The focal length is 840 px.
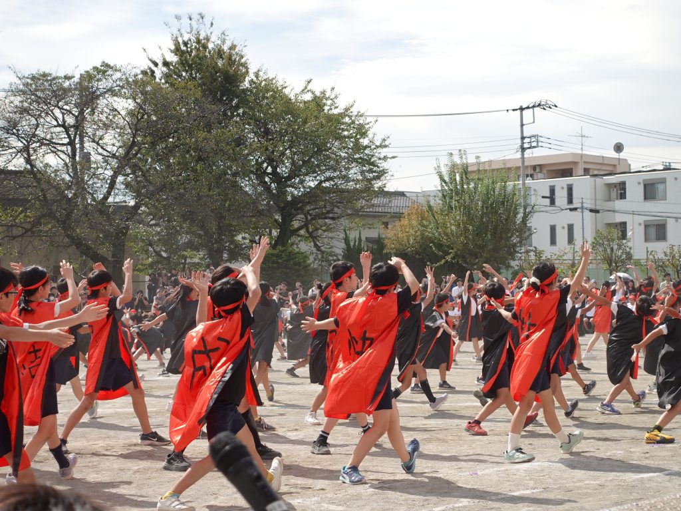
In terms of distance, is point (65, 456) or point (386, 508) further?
point (65, 456)

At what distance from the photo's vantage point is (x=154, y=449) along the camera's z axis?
848 centimetres

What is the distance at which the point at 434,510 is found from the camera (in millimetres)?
5879

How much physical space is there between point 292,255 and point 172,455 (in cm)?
3222

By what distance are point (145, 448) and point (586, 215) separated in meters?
53.9

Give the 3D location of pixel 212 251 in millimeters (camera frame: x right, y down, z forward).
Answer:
(-5386, -154, 35531)

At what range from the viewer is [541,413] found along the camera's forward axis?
11055 mm

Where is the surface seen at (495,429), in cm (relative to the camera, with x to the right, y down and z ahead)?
(178, 199, 967)

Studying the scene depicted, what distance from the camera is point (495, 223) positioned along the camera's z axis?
41656mm

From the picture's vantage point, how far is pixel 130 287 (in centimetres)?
771

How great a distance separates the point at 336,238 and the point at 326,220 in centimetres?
313

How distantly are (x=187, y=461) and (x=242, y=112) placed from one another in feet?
104

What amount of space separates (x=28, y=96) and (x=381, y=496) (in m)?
24.4

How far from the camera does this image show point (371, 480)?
275 inches

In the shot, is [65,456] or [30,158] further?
[30,158]

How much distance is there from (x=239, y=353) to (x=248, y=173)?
3057cm

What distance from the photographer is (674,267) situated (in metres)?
41.5

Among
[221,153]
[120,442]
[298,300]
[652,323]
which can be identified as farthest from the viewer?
[221,153]

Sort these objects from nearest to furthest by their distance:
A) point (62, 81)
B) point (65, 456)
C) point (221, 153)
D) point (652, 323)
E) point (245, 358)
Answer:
point (245, 358) → point (65, 456) → point (652, 323) → point (62, 81) → point (221, 153)

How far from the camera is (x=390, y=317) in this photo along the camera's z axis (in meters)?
6.84

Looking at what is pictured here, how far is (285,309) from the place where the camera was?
27.1 metres

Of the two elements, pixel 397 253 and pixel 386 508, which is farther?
pixel 397 253

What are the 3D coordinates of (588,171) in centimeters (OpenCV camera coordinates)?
(2145, -728, 7312)
